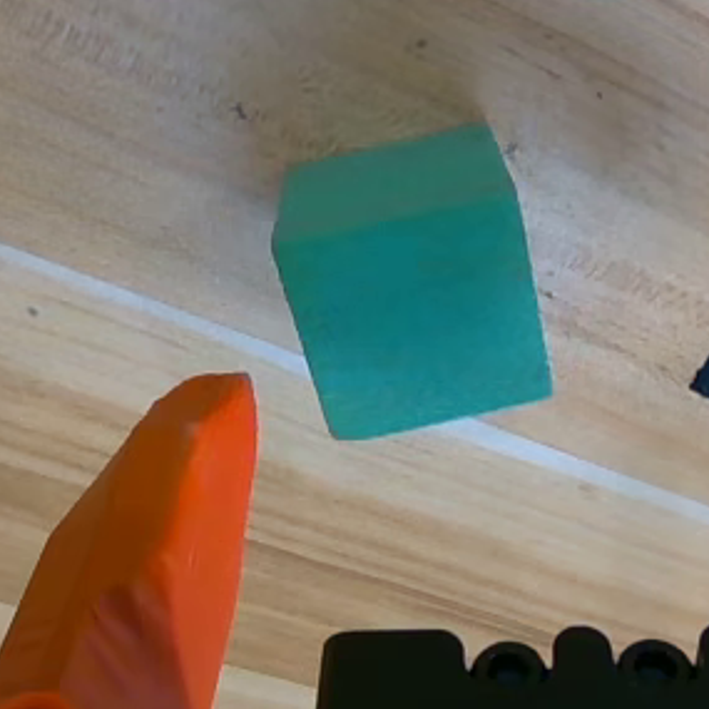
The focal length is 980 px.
teleop here, will the green cube seen at (x=399, y=247) fit between the pads at 0.9 inches open? True or false?
Answer:
false
I want to know how far the green cube seen at (x=399, y=247) is from the camera. Tell me briefly.
Answer:
It's roughly 6.2 inches from the lens.
